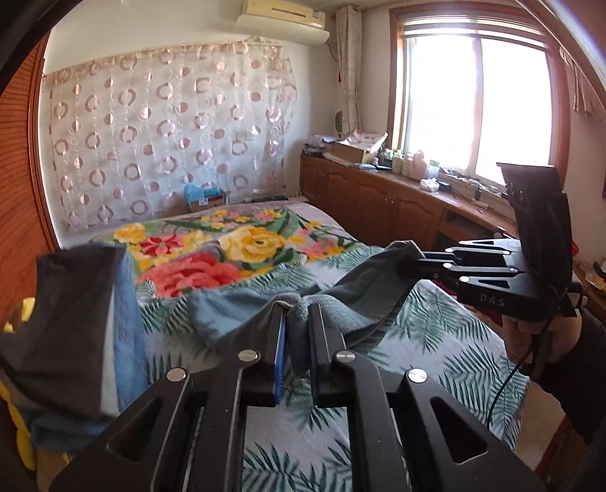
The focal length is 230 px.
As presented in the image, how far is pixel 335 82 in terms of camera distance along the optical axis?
1770mm

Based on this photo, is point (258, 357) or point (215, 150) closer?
point (258, 357)

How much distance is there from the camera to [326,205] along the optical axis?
194.2cm

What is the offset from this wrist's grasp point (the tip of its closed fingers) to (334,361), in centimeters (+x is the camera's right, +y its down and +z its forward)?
(1.3, 0.2, -5.7)

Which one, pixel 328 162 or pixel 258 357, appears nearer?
pixel 258 357

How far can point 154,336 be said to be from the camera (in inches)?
10.39

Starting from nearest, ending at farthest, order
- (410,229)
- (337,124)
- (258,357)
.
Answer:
(258,357) < (410,229) < (337,124)

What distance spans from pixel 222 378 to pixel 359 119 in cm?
217.6

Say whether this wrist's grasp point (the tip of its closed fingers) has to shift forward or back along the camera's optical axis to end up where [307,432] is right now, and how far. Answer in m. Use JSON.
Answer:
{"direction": "forward", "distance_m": 0.054}

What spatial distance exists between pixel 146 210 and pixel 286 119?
138.1cm

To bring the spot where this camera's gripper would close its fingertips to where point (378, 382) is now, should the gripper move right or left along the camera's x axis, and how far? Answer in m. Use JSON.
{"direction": "right", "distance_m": 0.025}

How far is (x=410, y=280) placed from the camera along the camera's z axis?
0.162 metres

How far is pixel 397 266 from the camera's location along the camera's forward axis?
0.550ft

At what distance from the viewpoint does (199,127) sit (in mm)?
1488

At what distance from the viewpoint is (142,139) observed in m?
1.286

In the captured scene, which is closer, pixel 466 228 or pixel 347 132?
pixel 466 228

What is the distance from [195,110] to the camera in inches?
55.19

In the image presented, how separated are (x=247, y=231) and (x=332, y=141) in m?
1.243

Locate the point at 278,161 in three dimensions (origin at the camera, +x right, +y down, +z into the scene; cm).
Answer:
(-16.1, -81.0, 193.7)

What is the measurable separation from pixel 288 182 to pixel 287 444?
6.893ft

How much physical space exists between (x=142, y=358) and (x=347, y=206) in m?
1.712

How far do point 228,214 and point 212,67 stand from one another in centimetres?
122.8

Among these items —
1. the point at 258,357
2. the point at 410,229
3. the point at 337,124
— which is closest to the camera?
the point at 258,357

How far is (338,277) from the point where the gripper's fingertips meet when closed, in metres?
0.286

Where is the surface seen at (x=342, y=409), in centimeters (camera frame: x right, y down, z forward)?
(4.9, 16.7, 20.8)

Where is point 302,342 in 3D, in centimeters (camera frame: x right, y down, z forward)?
(0.2, 4.3, 11.0)

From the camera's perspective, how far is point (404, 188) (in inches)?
51.38
